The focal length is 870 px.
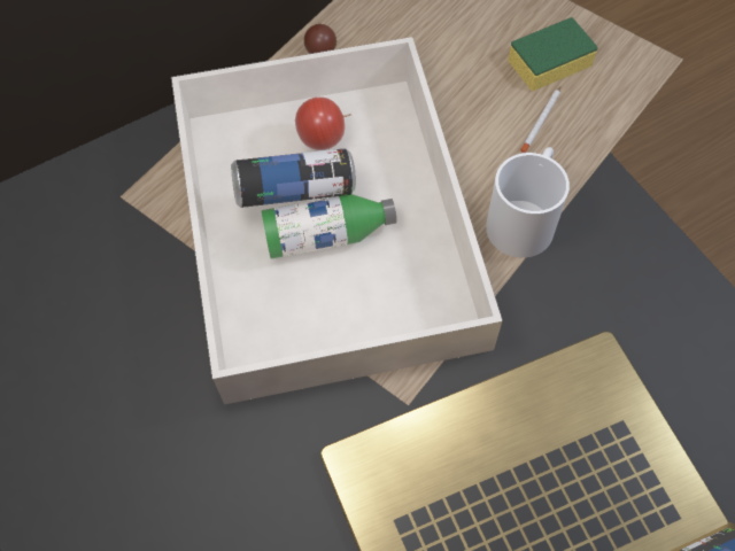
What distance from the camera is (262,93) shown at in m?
1.108

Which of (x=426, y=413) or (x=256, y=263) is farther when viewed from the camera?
(x=256, y=263)

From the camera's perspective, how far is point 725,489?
0.890 meters

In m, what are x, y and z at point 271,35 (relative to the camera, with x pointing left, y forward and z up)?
(0.177, 1.608, 0.443)

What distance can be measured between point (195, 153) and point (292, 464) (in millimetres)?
420

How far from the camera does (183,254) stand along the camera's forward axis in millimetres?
1029

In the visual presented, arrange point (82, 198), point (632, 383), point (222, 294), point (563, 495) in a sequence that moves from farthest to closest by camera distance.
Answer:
1. point (82, 198)
2. point (222, 294)
3. point (632, 383)
4. point (563, 495)

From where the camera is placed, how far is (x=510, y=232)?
3.219ft

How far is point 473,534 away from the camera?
858 mm

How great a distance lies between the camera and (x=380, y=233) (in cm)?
103.5

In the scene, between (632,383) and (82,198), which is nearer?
(632,383)

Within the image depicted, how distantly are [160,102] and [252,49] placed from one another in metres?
0.194

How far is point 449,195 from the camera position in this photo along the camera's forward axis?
39.70 inches

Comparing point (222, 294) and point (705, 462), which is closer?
point (705, 462)

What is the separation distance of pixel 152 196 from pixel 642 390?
613 millimetres

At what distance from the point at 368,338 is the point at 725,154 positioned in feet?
4.673

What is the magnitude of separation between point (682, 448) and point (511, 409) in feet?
0.583

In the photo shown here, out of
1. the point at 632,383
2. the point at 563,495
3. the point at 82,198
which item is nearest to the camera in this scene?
the point at 563,495

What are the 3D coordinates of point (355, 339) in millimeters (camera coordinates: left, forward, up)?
(13, 970, -71)

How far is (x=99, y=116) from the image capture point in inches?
60.37

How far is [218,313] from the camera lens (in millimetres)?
987

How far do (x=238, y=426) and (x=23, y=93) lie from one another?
77.9cm

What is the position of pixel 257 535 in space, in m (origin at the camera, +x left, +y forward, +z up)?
(0.110, 0.873, -0.260)
